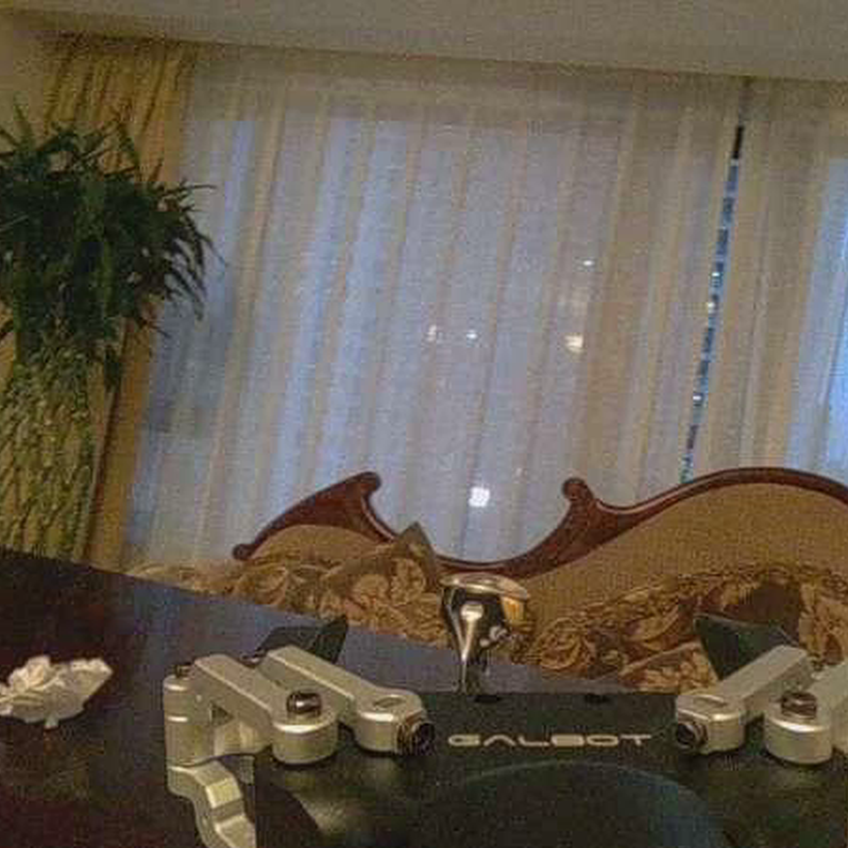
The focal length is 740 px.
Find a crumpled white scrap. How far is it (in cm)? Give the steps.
Location: (48, 688)
Opposite edges: (47, 728), (50, 658)
Size in the image = √((50 - 47)² + (728 - 658)²) = 70 px
Physical size ≈ 3.4 cm
Distance = focal length · physical size / size in the image = 740 · 3.4 / 70 = 35.9 cm
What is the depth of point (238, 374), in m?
2.783
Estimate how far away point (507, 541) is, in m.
2.574
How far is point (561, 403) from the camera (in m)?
2.557
